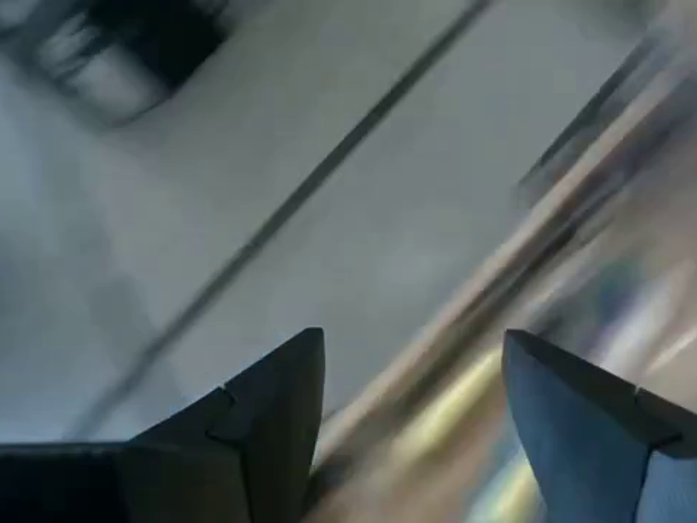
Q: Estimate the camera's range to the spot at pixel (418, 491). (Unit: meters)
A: 0.341 meters.
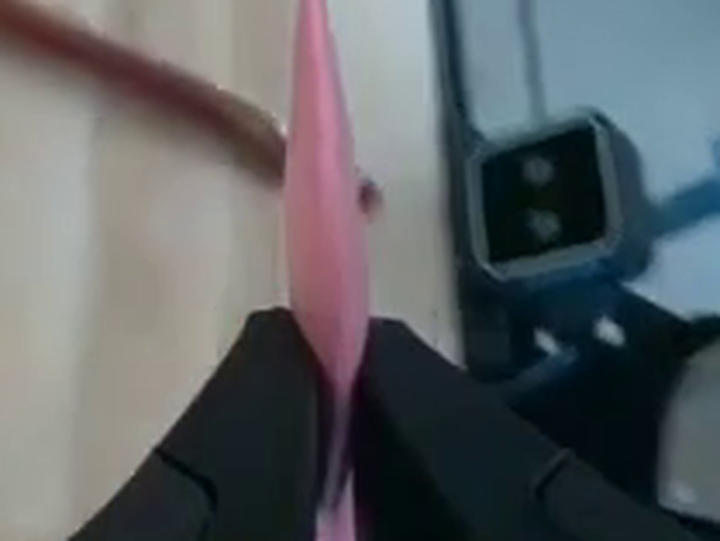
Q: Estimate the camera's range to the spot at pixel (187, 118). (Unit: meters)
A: 0.263 meters.
